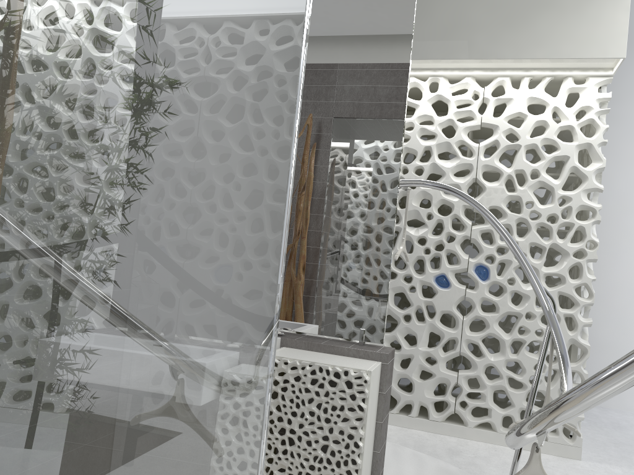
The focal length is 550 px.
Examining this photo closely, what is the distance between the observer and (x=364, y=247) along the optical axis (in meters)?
2.69

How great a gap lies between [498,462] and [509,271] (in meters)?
1.52

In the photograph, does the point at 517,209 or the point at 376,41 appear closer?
the point at 376,41

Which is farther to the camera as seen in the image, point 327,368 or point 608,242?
point 608,242

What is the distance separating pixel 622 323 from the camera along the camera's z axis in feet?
20.9

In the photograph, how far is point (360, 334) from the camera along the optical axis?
2.66 metres

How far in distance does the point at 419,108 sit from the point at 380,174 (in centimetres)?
246

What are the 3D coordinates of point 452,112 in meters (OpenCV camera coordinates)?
(1.19, -1.10, 4.83)

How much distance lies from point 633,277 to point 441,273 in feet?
9.92

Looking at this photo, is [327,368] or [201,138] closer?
[201,138]

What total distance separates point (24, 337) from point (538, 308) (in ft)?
15.2

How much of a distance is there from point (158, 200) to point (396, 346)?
5564 mm

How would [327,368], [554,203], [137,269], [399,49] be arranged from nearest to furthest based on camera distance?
[137,269]
[327,368]
[399,49]
[554,203]

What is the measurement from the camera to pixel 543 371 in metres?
4.51

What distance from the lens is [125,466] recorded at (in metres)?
0.63

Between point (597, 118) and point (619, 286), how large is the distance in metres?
2.72

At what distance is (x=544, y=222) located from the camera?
456 centimetres

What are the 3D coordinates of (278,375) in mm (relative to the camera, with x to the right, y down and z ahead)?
(-168, 599, 2387)

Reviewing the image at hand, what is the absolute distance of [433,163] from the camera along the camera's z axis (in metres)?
4.85

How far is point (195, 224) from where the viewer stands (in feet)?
2.41

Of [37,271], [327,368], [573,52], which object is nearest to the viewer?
[37,271]

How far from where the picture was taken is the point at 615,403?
633 centimetres

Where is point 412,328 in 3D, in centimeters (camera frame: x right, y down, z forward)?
(83, 80, 481)
